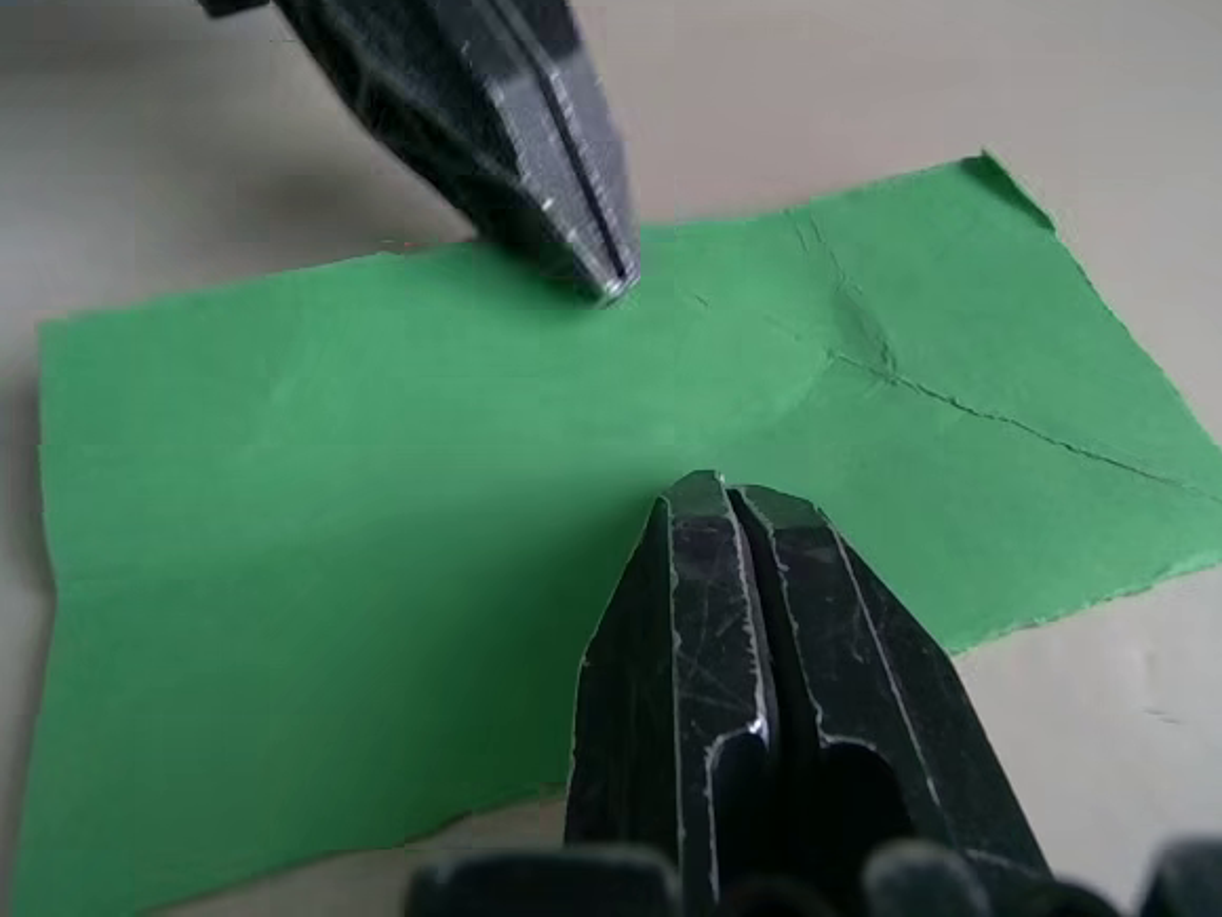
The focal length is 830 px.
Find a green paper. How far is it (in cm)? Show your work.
Position in the image: (352, 490)
Edge pixels: (57, 626), (1136, 347)
Apparent size = sqrt((1136 - 57)^2 + (626 - 347)^2) = 1114 px
Actual size: about 14.9 cm
Depth = focal length * actual size / apparent size = 830 * 14.9 / 1114 = 11.1 cm
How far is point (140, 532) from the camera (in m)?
0.10
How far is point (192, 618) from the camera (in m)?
0.09
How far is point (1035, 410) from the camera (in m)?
0.12
